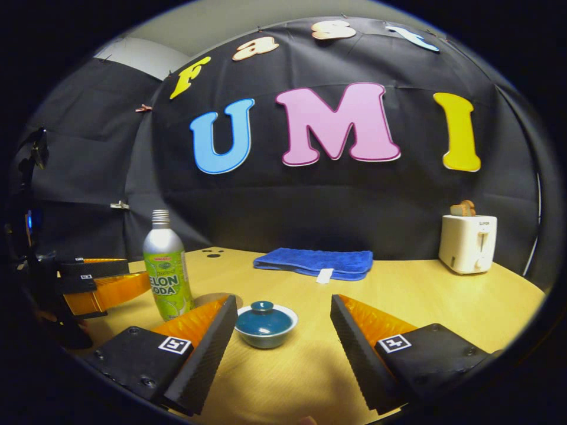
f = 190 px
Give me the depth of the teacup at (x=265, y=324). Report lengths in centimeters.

Its depth is about 17.4cm.

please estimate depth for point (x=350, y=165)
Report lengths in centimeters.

Approximately 53.2cm.

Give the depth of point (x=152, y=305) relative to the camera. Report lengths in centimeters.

Its depth is about 25.9cm.

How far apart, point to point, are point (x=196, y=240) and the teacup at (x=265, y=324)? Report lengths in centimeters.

Somewhere around 85.7cm.

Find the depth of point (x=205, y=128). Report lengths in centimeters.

Estimated at 74.2cm.

